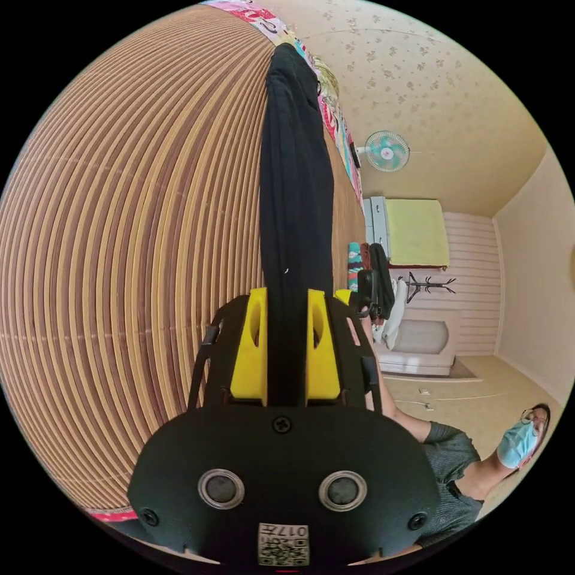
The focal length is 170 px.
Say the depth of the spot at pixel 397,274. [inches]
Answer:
77.9 in
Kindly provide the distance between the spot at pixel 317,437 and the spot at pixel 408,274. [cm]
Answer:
244.3 cm
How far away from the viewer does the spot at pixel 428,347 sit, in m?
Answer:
1.896 m
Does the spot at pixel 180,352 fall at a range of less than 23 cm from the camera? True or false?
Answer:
true
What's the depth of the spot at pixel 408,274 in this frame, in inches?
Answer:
75.4 in
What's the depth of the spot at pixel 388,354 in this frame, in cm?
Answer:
215.2 cm
